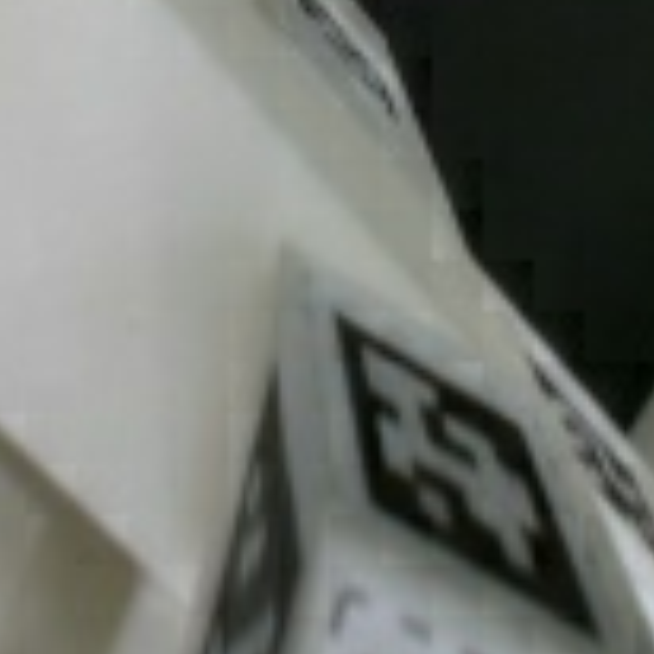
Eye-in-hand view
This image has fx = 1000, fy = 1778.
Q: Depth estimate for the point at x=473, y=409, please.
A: around 96mm
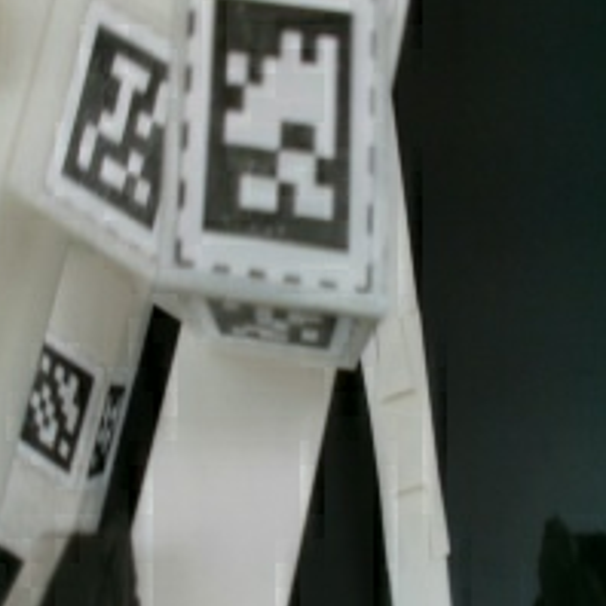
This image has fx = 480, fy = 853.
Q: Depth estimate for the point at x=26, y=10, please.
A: around 103mm
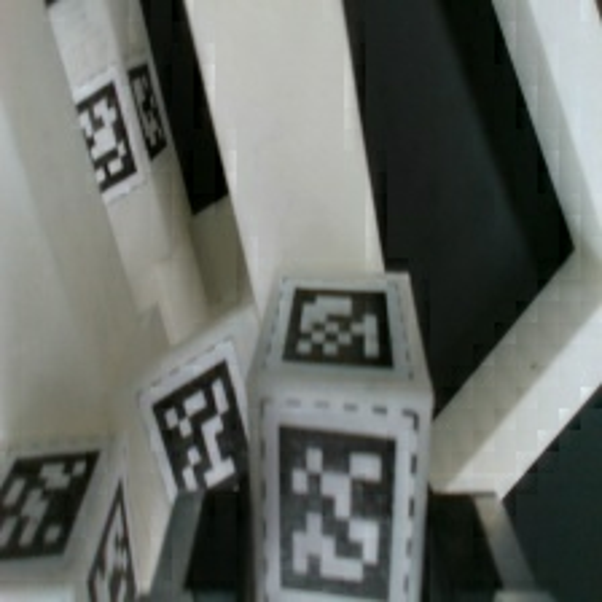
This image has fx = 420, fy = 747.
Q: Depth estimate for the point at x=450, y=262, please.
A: around 207mm
